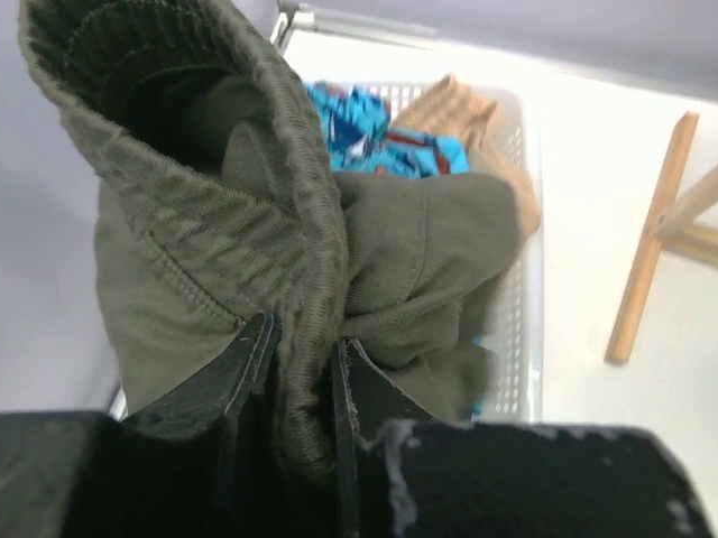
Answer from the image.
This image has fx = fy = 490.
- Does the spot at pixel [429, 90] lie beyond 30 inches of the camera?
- no
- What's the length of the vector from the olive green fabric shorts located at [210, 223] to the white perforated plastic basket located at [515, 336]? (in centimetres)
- ~32.0 centimetres
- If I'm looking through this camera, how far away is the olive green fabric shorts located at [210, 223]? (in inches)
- ~4.6 inches
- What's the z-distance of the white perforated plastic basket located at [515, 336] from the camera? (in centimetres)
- ~38.8 centimetres
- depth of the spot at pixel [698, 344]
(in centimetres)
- ~46.4 centimetres
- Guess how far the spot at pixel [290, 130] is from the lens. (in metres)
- ~0.114 metres
